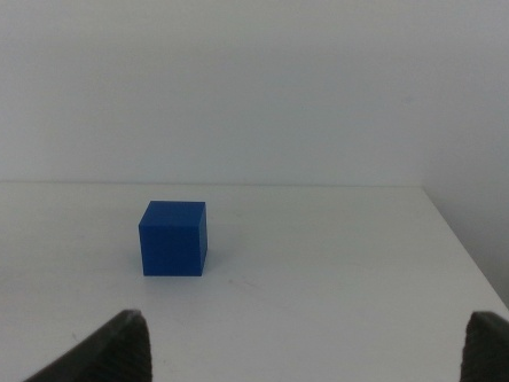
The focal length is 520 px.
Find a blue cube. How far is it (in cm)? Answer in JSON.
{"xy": [173, 236], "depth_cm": 44.6}
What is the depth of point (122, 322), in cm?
10.4
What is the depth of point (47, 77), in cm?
60.5
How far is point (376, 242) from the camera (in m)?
0.54
